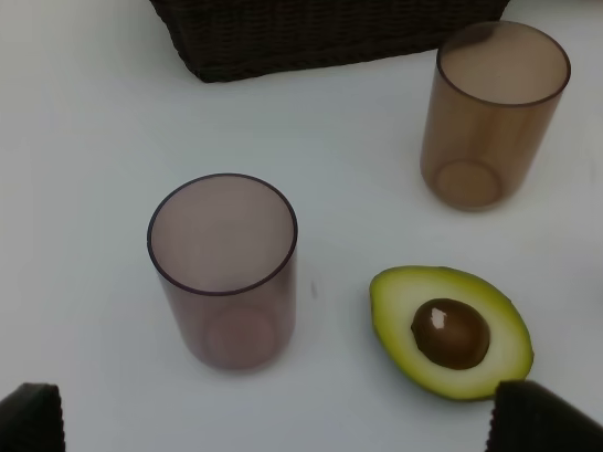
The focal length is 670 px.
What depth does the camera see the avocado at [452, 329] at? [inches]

13.4in

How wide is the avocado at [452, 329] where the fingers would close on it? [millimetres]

76mm

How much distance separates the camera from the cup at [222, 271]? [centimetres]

39.7cm

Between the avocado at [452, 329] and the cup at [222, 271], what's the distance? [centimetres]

13.4cm

